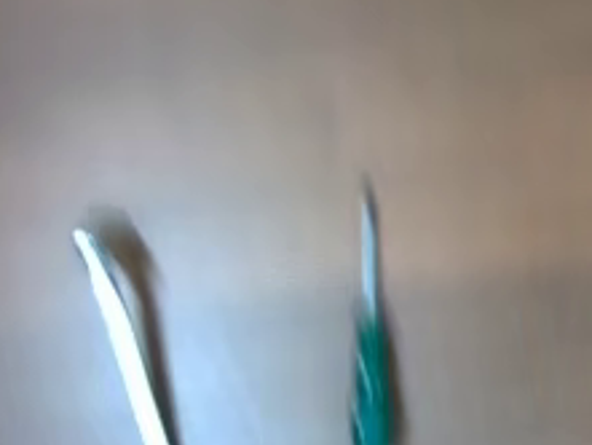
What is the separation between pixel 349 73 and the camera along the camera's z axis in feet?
1.49

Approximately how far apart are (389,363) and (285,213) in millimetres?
91

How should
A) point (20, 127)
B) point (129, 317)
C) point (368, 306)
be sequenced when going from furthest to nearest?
point (20, 127) > point (129, 317) > point (368, 306)

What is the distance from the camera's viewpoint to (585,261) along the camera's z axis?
399 mm

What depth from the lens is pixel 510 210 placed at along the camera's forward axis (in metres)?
0.41

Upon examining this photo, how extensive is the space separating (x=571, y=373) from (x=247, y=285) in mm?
162

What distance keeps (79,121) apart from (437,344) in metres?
0.22

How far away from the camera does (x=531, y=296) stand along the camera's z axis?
1.319ft

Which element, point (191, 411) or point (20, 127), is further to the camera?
point (20, 127)

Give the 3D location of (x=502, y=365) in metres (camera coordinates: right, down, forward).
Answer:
(0.096, 0.067, 0.399)

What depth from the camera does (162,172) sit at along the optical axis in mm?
468

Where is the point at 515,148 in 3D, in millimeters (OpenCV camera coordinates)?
(108, -37, 421)

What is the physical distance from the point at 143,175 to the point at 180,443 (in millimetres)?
134

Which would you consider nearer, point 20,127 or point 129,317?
point 129,317

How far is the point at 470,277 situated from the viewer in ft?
1.35

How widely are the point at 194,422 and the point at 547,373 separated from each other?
0.549ft

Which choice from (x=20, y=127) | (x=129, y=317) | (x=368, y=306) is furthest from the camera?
(x=20, y=127)

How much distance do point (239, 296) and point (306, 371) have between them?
50 millimetres

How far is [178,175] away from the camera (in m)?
0.47

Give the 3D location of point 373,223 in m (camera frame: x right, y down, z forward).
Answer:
(0.039, 0.001, 0.431)

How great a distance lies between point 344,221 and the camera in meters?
0.44

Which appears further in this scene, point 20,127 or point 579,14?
point 20,127

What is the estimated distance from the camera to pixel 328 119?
45.1cm
